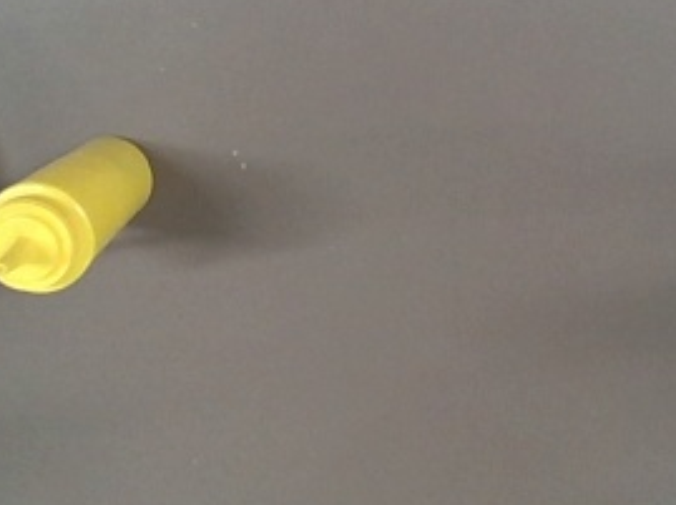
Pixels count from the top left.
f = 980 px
Point x=129, y=488 appears at a camera distance of fifty-nine centimetres.
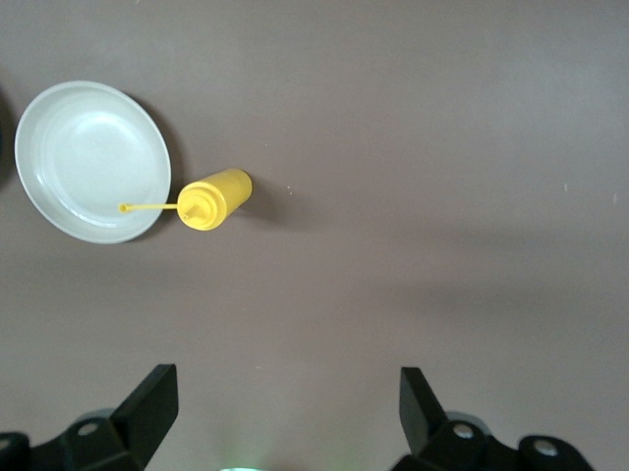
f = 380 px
Point x=257, y=453 appears at a camera distance of sixty-one centimetres.
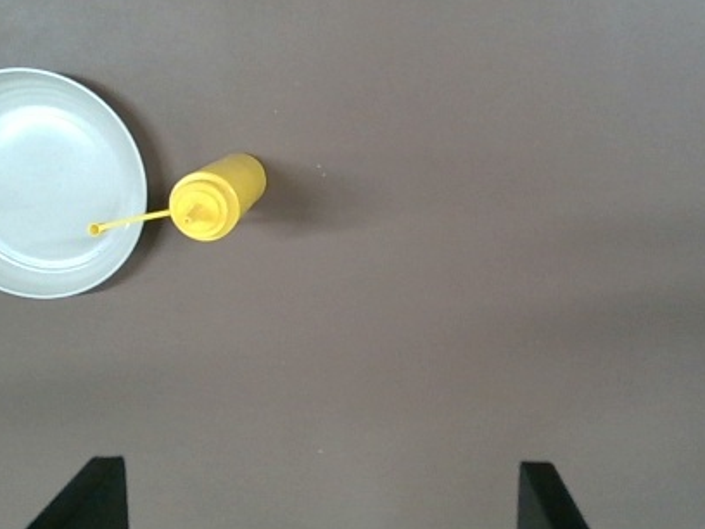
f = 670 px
Point x=690, y=486 appears at a camera distance of sixty-five centimetres.
